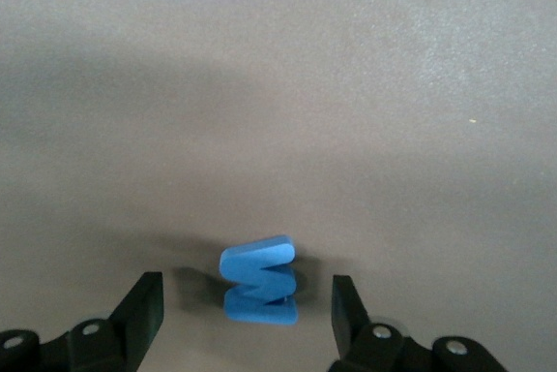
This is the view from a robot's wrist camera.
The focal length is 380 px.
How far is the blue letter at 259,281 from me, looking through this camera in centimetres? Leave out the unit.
15

